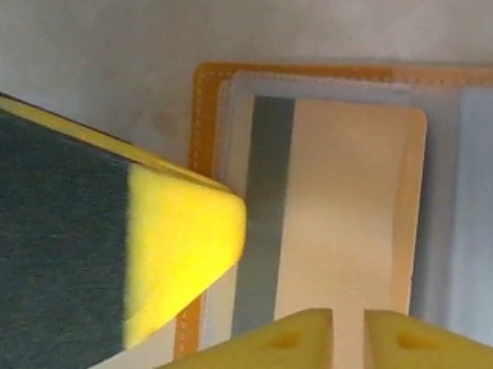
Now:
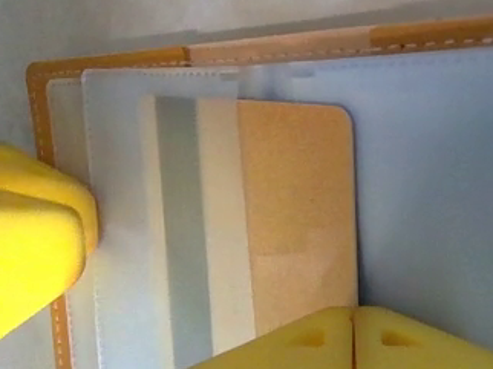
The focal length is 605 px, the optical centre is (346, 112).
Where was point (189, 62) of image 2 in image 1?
[391, 79]
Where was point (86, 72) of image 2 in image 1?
[272, 76]
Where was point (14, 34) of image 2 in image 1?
[165, 29]
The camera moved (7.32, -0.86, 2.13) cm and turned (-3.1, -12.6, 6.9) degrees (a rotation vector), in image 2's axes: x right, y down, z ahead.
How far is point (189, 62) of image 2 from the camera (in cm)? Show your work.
In image 1: (391, 79)
Lens distortion: small
Without the rotation = (391, 79) rotated by (3.1, 12.6, -6.9) degrees = (523, 30)
Parallax in x = 523 − 189 = 334 px
Pixels from centre = 523 − 346 = 177 px
Depth = (focal length × move right − pixels from centre × move ahead) ÷ parallax = (605 × 7.32 − 177 × 2.13) ÷ 334 = (4428.6 − 377.01) ÷ 334 = 4051.59 ÷ 334 = 12.1 cm
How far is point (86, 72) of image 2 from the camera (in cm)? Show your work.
In image 1: (272, 76)
Lens distortion: small
Without the rotation = (272, 76) rotated by (3.1, 12.6, -6.9) degrees = (399, 44)
Parallax in x = 399 − 86 = 313 px
Pixels from centre = 399 − 346 = 53 px
Depth = (focal length × move right − pixels from centre × move ahead) ÷ parallax = (605 × 7.32 − 53 × 2.13) ÷ 313 = (4428.6 − 112.89) ÷ 313 = 4315.71 ÷ 313 = 13.8 cm
